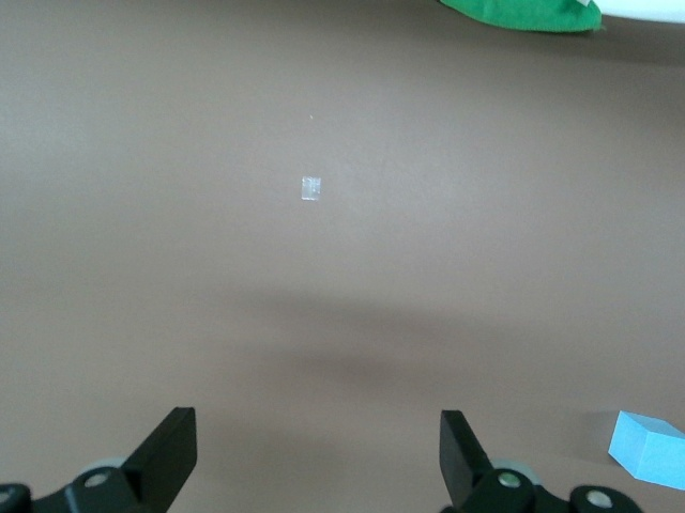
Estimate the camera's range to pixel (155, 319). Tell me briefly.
The camera is separated from pixel (155, 319) by 0.586 meters.

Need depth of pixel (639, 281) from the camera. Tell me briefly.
The depth of pixel (639, 281) is 0.530 meters.

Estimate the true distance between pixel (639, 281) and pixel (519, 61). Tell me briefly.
distance from pixel (639, 281) to pixel (519, 61) is roughly 0.321 meters

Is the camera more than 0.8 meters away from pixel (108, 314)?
no

